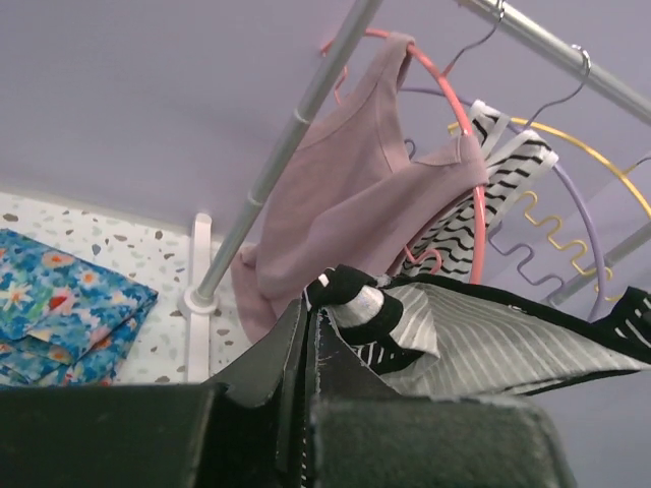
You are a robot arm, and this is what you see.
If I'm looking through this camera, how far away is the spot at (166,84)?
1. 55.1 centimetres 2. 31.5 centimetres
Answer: 1. 55.1 centimetres
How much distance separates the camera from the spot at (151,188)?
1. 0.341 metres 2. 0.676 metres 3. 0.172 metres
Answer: 2. 0.676 metres
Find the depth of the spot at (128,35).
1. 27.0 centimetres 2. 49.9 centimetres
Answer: 2. 49.9 centimetres
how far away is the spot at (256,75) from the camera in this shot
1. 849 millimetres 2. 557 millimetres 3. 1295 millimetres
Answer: 2. 557 millimetres
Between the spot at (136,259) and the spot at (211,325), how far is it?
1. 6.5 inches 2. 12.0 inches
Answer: 1. 6.5 inches
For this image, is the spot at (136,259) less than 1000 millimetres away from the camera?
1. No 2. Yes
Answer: 2. Yes
